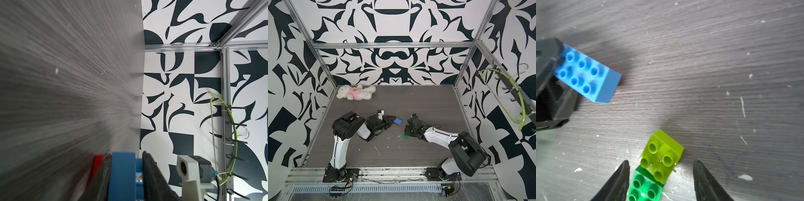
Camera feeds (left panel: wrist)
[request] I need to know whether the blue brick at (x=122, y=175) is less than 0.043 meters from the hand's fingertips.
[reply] yes
